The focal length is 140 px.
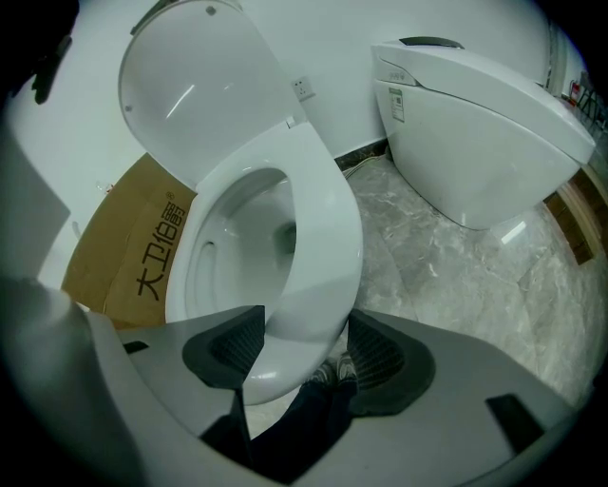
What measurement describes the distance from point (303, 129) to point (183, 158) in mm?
298

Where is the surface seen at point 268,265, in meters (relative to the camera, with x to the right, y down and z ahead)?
(-0.099, 0.074, 0.372)

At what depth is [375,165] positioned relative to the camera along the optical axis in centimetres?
66.0

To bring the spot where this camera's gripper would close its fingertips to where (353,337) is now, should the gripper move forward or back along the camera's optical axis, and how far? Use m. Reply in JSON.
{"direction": "back", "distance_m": 0.030}

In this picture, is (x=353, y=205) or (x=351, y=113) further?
(x=351, y=113)

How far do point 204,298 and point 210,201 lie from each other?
202 mm

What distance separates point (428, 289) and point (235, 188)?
2.004ft

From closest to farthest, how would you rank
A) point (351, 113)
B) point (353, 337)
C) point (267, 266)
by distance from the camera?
1. point (353, 337)
2. point (267, 266)
3. point (351, 113)

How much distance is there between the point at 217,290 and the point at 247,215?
210 millimetres

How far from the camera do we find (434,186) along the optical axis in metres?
0.372

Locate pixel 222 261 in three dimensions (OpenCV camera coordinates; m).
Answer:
(-0.198, 0.055, 0.314)

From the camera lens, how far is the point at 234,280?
0.993 ft

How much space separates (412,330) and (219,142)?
41.0 centimetres

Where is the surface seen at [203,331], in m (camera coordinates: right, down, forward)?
(-0.046, 0.042, 0.050)

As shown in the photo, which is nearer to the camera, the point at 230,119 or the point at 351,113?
the point at 230,119

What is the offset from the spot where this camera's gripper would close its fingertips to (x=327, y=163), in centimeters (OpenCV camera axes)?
(3.3, -14.3, 5.3)

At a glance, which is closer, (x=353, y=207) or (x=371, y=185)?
(x=353, y=207)

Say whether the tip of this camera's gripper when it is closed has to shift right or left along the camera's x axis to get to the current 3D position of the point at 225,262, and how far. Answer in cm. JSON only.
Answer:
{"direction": "left", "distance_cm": 18.4}

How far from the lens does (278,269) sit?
381 mm

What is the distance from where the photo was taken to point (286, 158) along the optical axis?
0.656ft

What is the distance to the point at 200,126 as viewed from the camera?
0.221 m

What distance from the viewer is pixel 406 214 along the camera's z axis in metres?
0.490

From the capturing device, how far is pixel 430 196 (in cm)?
42.2

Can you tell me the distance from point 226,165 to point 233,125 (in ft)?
0.295

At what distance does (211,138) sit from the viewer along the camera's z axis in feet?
0.810

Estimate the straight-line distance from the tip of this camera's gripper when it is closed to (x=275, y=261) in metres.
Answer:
0.295

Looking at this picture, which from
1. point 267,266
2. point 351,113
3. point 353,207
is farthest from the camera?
point 351,113
